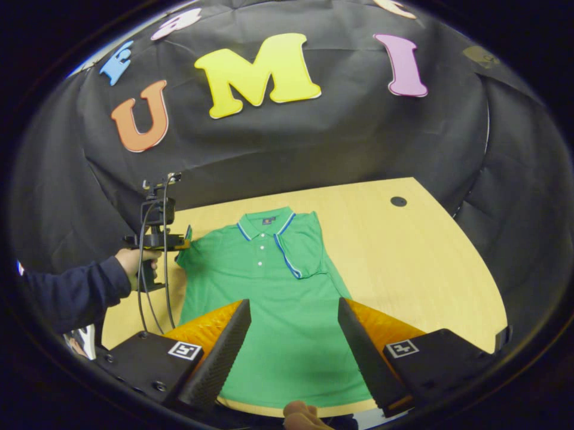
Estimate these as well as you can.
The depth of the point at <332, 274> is 384 mm.
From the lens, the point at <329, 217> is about 552 mm away.
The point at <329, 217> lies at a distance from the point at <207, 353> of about 519 mm.
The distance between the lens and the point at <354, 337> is 91 mm.
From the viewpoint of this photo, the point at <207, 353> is 65 mm away.
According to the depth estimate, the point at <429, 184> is 635 mm from the camera.
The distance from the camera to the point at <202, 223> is 652 mm.
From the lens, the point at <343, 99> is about 465 mm away.
